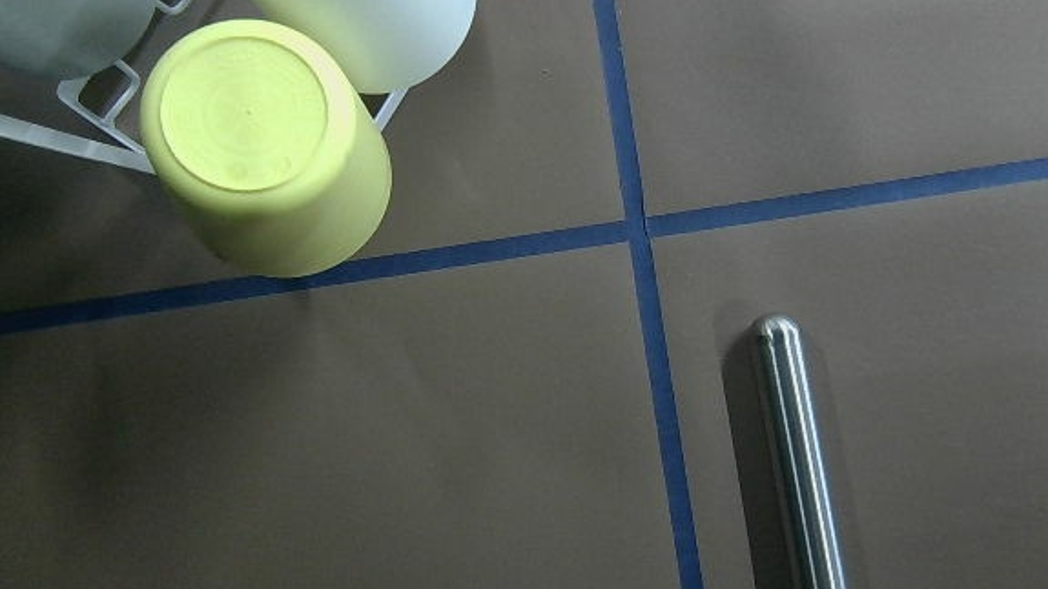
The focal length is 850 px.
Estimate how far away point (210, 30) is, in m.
0.233
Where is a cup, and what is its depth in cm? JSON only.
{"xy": [265, 144], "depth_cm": 23.3}
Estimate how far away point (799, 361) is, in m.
0.367
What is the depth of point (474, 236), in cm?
38.7
